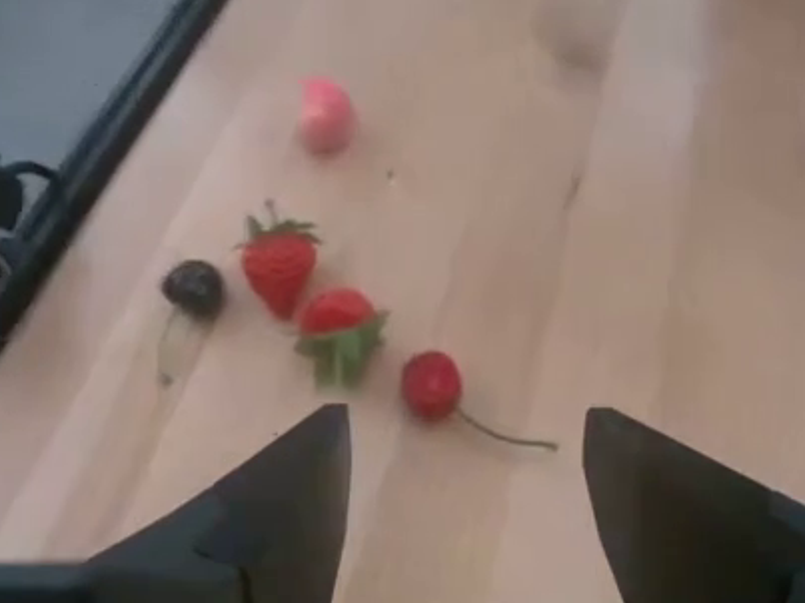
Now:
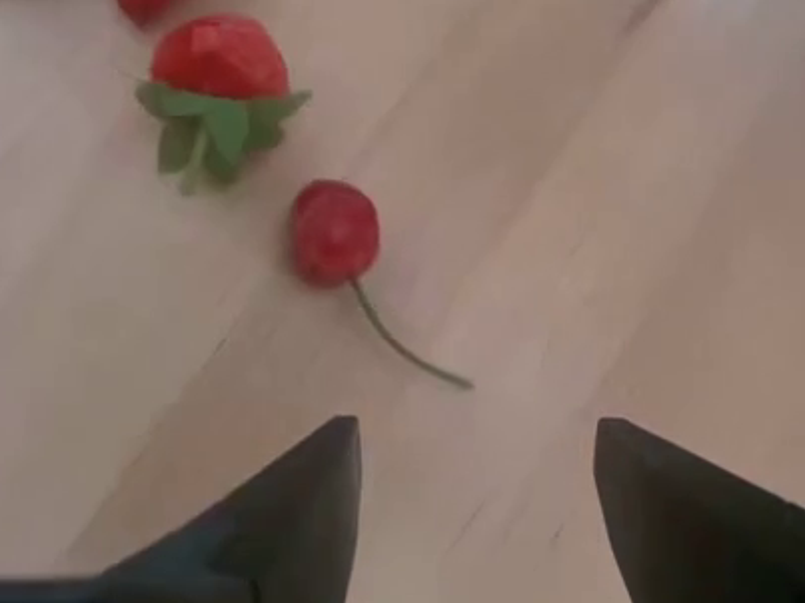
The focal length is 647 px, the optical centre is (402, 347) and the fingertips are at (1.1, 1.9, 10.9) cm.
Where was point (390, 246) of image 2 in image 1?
[469, 378]
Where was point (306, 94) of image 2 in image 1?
[387, 311]
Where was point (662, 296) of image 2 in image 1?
[668, 341]
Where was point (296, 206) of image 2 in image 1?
[403, 377]
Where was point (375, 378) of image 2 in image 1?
[493, 465]
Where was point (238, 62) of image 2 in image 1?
[344, 309]
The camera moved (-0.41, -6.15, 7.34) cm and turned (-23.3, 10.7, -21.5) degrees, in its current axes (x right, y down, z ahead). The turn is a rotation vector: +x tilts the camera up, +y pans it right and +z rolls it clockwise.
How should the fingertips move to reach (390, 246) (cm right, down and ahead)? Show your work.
In image 1: (469, 378)
Lens distortion: small
With the camera's turn undone = (469, 378) rotated by (23.3, -10.7, 21.5) degrees = (384, 111)
Parallax in y = 111 - 246 = -135 px
Pixels from centre = 111 - 347 = -236 px
Depth = (focal length · move down - pixels from centre · move ahead) / parallax = (647 · (-6.15) - (-236) · 7.34) / (-135) = (-3979.05 - (-1732.24)) / (-135) = -2246.81 / (-135) = 16.6 cm
Right of the camera = (x - centre x) · depth / focal length = (390 - 402) · 16.6 / 647 = -0.3 cm
Down from the camera = (y - centre y) · depth / focal length = (246 - 347) · 16.6 / 647 = -2.6 cm
From the fingertips = (right, down, depth) - fingertips = (-0.3, -2.6, 16.6) - (1.1, 1.9, 10.9) = (-1.4, -4.5, 5.7) cm
If I closed now, would that point be between the fingertips? no
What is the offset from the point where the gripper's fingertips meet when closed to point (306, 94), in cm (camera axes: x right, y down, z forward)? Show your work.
In image 1: (387, 311)
Lens distortion: small
With the camera's turn undone = (387, 311) rotated by (23.3, -10.7, 21.5) degrees = (327, -2)
Parallax in y = -2 - 94 = -96 px
Pixels from centre = -2 - 347 = -349 px
Depth = (focal length · move down - pixels from centre · move ahead) / parallax = (647 · (-6.15) - (-349) · 7.34) / (-96) = (-3979.05 - (-2561.66)) / (-96) = -1417.39 / (-96) = 14.8 cm
Right of the camera = (x - centre x) · depth / focal length = (306 - 402) · 14.8 / 647 = -2.2 cm
Down from the camera = (y - centre y) · depth / focal length = (94 - 347) · 14.8 / 647 = -5.8 cm
From the fingertips = (right, down, depth) - fingertips = (-2.2, -5.8, 14.8) - (1.1, 1.9, 10.9) = (-3.3, -7.7, 3.9) cm
If I closed now, would that point be between the fingertips? no
